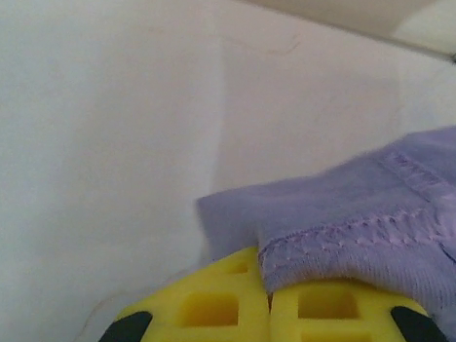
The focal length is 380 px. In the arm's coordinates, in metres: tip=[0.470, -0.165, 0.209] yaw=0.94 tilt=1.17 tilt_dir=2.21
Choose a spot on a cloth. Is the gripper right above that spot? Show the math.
Cloth: pixel (402, 234)
Going straight down, the gripper lands at: (271, 268)
Gap right in the picture ≈ 0.012 m
Gap up in the picture ≈ 0.001 m
Picture right, in the arm's axes = (cos(yaw), sin(yaw)) = (cos(0.94), sin(0.94)) = (0.590, 0.808)
Picture up, in the arm's axes = (-sin(yaw), cos(yaw)) = (-0.808, 0.590)
Move = gap right × picture right + gap up × picture up = 0.012 × (0.590, 0.808) + 0.001 × (-0.808, 0.590) = (0.006, 0.010) m
Goal = tip + move = (0.470, -0.165) + (0.006, 0.010) = (0.476, -0.155) m
Length of the move = √(0.006² + 0.010²) = 0.012 m
Lined up (within 0.02 m)? 0.012 < 0.02, so yes
